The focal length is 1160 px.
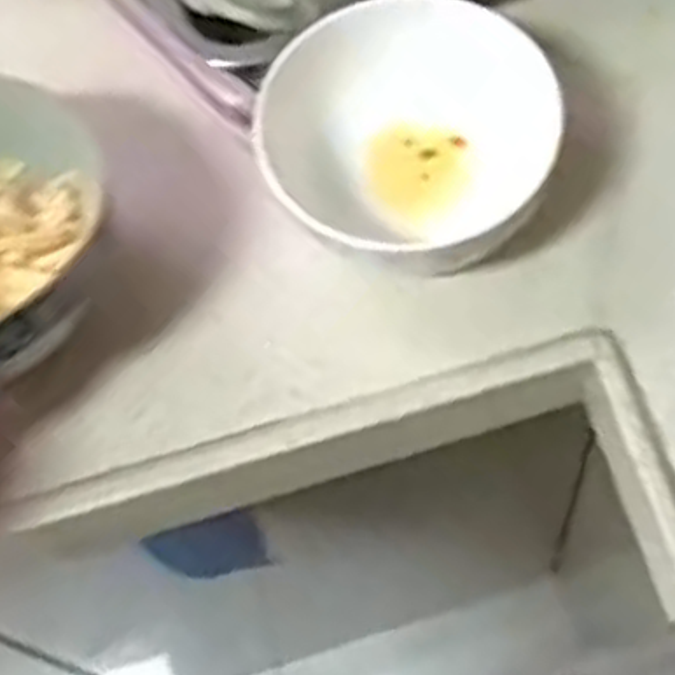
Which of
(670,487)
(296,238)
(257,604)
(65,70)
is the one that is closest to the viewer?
(670,487)

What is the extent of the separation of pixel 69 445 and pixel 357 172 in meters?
0.180

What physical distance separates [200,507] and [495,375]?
0.481 ft

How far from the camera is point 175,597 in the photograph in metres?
1.310

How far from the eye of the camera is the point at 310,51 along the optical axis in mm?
522

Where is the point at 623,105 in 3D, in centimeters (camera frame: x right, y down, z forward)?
(14.2, -11.4, 55.7)

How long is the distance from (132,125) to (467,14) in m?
0.198

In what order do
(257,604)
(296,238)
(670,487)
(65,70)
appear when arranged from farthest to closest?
(257,604) → (65,70) → (296,238) → (670,487)

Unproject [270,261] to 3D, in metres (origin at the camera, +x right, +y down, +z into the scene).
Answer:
(-0.031, -0.035, 0.535)

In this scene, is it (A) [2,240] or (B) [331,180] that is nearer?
(A) [2,240]

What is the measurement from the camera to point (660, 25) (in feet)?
1.881

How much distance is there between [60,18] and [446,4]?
0.726 feet

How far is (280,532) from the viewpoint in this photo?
1292 millimetres

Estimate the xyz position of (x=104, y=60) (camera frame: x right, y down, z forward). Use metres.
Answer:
(-0.124, -0.147, 0.612)

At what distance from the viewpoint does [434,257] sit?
49.1 centimetres

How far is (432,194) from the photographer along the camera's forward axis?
1.809 ft

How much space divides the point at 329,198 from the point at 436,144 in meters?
0.059

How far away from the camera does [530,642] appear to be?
120.0cm

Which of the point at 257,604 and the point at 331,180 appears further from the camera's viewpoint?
the point at 257,604

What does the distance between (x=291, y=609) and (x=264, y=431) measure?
81.6 centimetres

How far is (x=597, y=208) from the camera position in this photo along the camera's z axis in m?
0.540

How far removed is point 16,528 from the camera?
50.3 cm

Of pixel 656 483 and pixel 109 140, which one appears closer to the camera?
pixel 656 483
